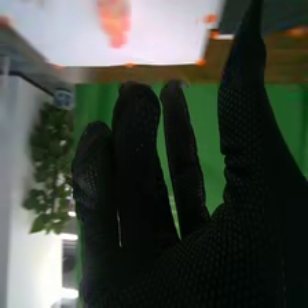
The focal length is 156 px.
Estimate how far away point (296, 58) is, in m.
0.266
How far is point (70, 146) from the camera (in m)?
2.701
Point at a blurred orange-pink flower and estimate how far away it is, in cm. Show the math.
Position in the image: (114, 22)
Opposite edges: (101, 24), (129, 24)
Size in the image = 129 - 101 = 28 px
True size: about 3.8 cm
Depth = focal length * true size / size in the image = 156 * 3.8 / 28 = 21.2 cm
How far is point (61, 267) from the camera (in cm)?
309.1
